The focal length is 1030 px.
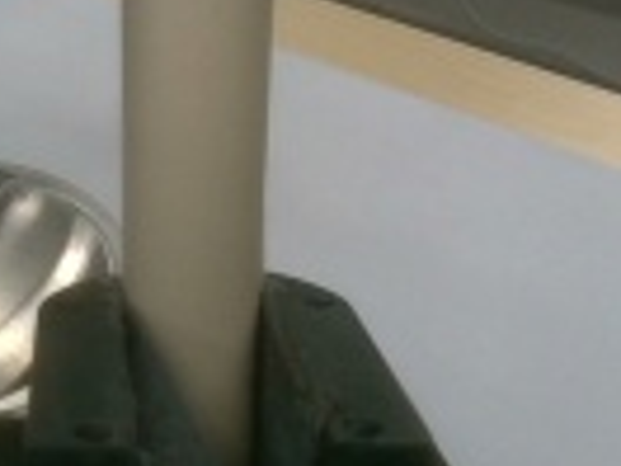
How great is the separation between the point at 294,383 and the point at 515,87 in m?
0.466

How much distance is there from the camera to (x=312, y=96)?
1.544 feet

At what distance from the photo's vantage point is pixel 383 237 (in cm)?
40.6

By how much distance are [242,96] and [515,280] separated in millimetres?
320

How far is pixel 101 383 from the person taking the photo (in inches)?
3.20

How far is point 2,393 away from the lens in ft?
1.049

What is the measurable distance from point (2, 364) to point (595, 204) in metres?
0.242

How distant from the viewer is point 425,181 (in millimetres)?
433

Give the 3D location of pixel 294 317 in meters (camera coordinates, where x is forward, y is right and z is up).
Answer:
(0.095, -0.002, -0.008)

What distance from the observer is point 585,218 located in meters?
0.427

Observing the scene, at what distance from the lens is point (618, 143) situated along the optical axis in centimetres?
50.6

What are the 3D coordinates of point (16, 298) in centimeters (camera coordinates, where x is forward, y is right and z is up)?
(35.0, -10.4, -2.3)

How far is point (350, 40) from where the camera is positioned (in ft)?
1.802

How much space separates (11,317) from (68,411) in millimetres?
280

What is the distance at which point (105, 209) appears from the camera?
0.392 m

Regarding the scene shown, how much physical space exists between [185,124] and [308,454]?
29 mm

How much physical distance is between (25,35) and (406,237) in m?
0.215

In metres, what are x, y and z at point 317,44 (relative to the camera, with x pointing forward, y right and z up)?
(0.543, 0.001, 0.096)
